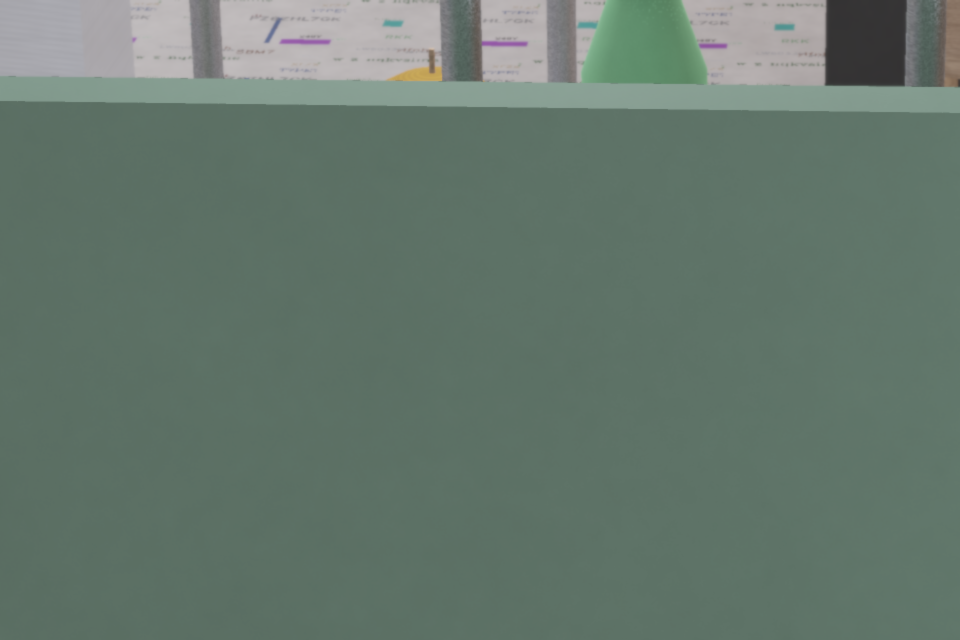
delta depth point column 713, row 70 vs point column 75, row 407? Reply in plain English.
Depth difference is 3.80 meters.
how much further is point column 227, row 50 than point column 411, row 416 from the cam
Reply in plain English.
3.94 meters farther.
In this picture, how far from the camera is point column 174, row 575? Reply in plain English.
That's 0.92 meters.
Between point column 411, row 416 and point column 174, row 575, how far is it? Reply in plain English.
Close to 0.08 meters.
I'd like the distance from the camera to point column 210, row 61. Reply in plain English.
Roughly 1.48 meters.
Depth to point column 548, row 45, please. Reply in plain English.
Roughly 1.53 meters from the viewpoint.
